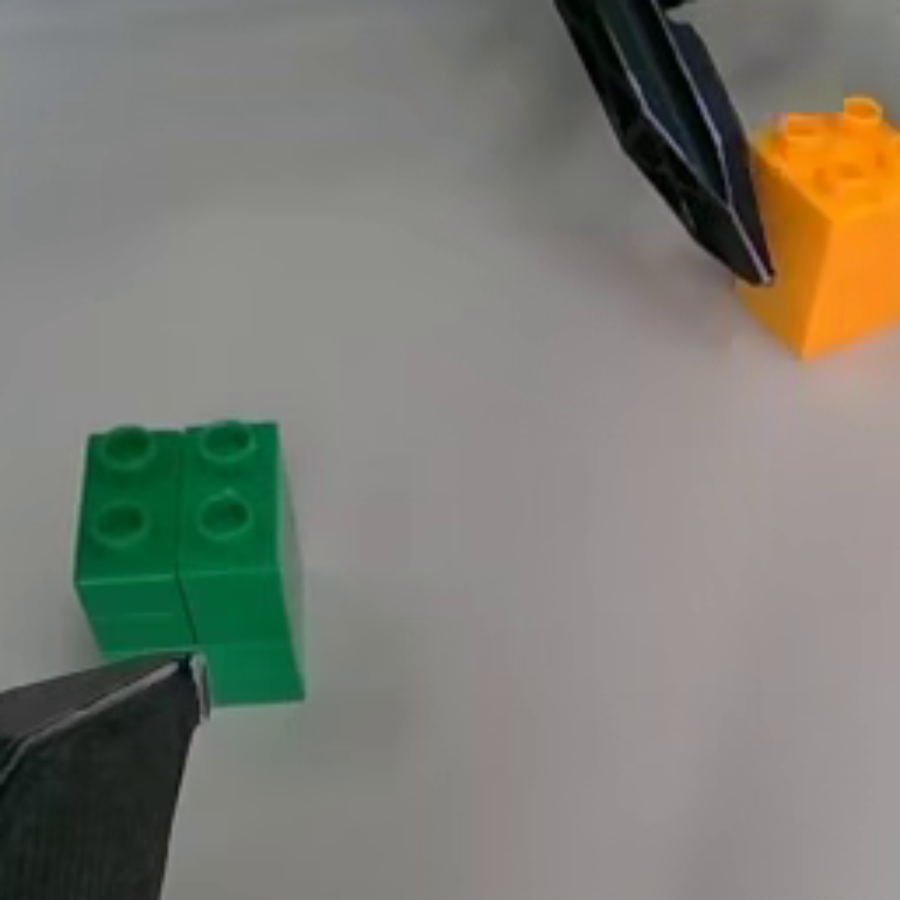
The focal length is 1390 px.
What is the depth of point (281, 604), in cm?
21.2
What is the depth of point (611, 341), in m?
0.293
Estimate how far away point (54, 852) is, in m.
0.074
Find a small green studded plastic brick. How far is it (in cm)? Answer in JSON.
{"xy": [243, 548], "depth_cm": 20.7}
